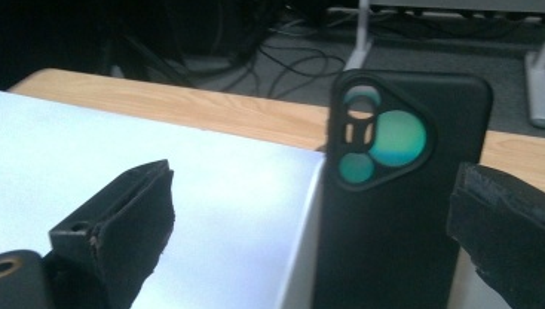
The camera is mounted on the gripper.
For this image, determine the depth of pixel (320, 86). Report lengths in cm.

Estimated at 151.1 cm.

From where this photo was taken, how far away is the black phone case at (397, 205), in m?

0.172 m from the camera.

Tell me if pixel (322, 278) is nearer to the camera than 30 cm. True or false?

true

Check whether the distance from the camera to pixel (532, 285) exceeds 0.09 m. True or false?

false

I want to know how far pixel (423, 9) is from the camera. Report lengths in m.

Roughly 1.822 m.

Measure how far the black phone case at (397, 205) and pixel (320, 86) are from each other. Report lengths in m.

I'd say 1.391 m.

